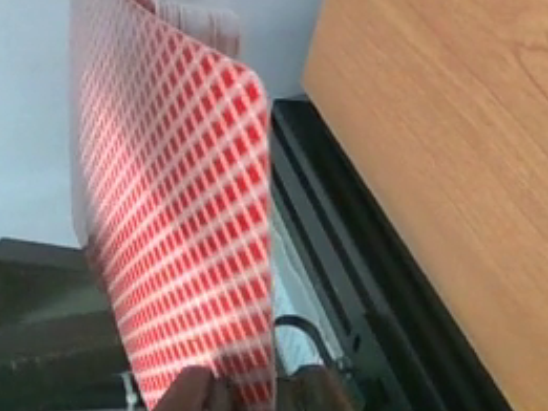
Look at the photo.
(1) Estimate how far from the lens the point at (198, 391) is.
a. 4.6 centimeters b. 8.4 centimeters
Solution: b
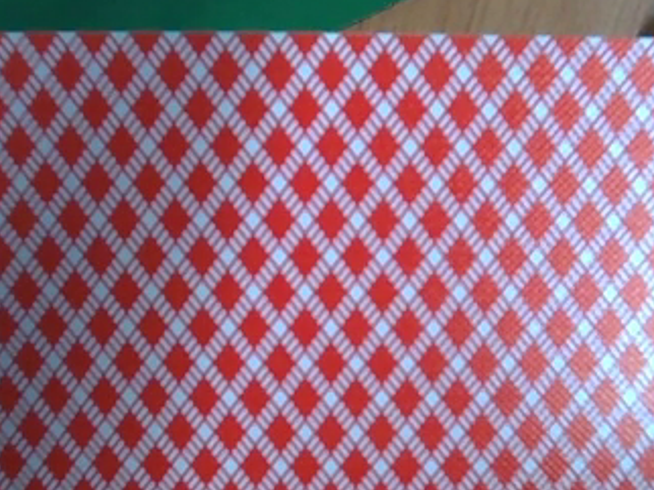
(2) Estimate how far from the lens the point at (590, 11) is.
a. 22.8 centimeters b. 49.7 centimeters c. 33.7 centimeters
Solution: a
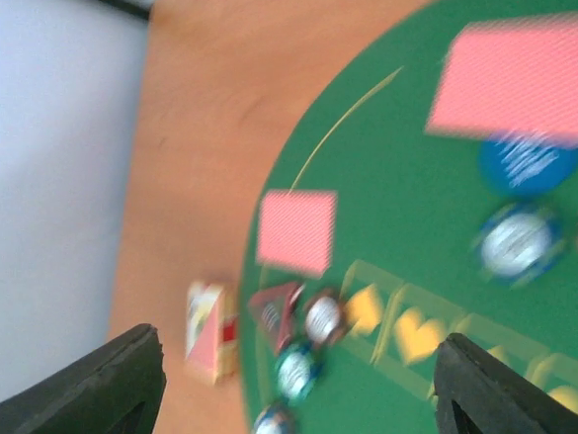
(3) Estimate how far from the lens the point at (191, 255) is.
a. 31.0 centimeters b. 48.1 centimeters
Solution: b
